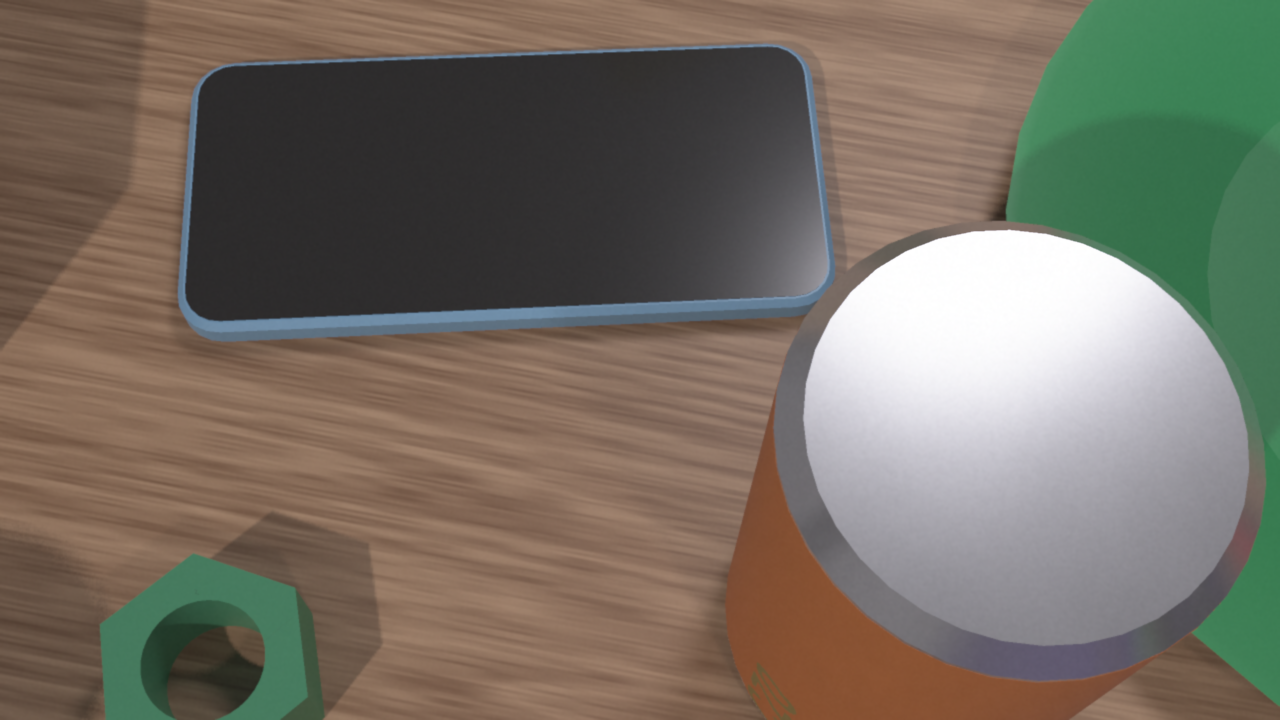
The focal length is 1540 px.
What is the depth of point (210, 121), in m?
0.37
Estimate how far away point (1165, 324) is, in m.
0.24
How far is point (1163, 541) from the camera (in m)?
0.22
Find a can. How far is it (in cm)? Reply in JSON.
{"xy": [990, 484], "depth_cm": 22.4}
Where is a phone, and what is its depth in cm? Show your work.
Location: (503, 192)
Opposite edges: (184, 204), (823, 176)
Apparent span = √((823 - 184)² + (204 - 176)²) = 640 px
Real span ≈ 14.9 cm
Depth = focal length · real span / apparent span = 1540 · 14.9 / 640 = 35.9 cm
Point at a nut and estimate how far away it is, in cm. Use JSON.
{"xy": [197, 611], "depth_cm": 31.2}
